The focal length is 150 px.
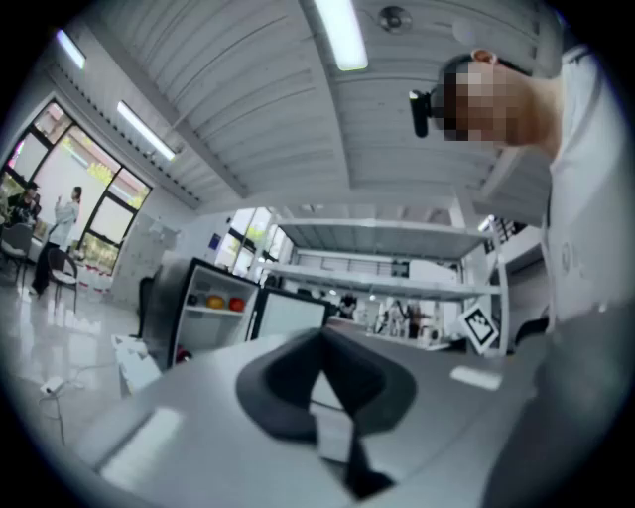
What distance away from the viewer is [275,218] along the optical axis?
1.380 meters

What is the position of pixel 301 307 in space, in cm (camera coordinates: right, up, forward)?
(-9.8, -30.0, 80.9)

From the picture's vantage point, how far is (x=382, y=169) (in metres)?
1.664

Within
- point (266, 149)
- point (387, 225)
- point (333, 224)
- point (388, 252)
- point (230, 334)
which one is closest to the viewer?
point (230, 334)

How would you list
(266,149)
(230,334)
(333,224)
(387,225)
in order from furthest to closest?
(266,149) → (333,224) → (387,225) → (230,334)

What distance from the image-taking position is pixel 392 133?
47.52 inches

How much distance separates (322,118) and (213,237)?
4136 mm

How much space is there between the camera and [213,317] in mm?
701

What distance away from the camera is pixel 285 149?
167.6cm

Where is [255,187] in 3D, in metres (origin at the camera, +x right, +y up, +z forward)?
(-1.154, 1.222, 2.486)

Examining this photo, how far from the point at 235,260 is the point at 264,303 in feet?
15.207

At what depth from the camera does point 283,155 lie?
1770mm

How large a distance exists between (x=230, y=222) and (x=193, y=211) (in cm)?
125.9

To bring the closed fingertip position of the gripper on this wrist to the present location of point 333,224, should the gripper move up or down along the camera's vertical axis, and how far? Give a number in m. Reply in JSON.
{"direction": "up", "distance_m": 0.283}

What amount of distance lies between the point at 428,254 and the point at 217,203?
3.959 metres

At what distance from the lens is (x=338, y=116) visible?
42.91 inches

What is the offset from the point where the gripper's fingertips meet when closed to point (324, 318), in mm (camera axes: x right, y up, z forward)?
(29, -333, 731)

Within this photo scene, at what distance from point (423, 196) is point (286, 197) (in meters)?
1.989

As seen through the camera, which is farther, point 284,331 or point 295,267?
point 295,267

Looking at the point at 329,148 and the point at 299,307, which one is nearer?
the point at 299,307

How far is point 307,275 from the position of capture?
115.8cm

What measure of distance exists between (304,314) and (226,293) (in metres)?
0.474

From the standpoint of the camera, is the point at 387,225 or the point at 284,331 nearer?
the point at 284,331

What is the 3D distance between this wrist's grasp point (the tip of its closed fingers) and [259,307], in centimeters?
73.0

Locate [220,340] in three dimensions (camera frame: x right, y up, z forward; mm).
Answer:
(-558, -498, 694)

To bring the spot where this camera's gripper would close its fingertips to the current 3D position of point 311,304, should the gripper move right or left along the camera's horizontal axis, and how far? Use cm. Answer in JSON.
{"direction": "left", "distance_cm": 5.2}

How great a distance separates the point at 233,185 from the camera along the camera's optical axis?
2297 millimetres
